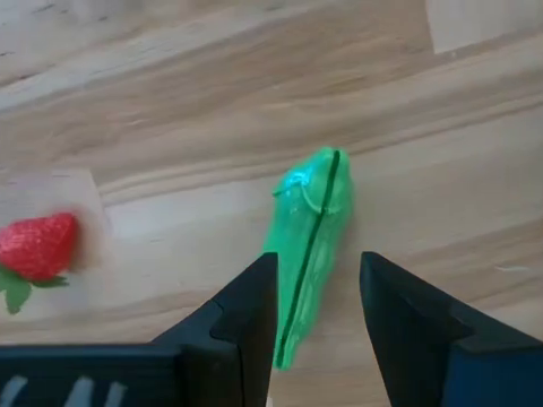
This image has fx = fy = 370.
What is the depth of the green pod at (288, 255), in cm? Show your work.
Actual size ≈ 3.2 cm
Endpoints: (262, 250), (333, 264)
Size in the image = √((333 - 262)² + (264 - 250)²) = 72 px
Distance from the camera = focal length · actual size / size in the image = 370 · 3.2 / 72 = 16.4 cm
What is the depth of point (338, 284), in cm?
17.5
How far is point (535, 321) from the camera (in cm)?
16.5
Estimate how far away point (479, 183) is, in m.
0.156
